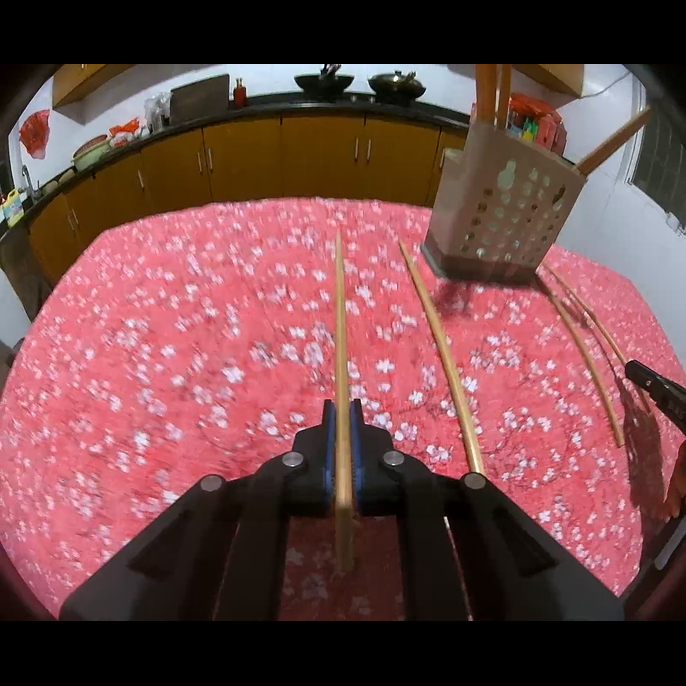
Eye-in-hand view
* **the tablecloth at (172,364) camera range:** 14.6 centimeters
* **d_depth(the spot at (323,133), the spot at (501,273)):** 69.0 centimeters
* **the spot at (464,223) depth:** 17.6 centimeters
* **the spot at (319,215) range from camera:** 27.2 centimeters
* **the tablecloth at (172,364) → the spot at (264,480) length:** 12.2 centimeters
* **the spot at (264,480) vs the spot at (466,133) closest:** The spot at (264,480)
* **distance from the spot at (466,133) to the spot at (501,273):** 127.0 centimeters
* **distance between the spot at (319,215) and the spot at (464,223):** 16.3 centimeters
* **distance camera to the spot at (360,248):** 23.5 centimeters
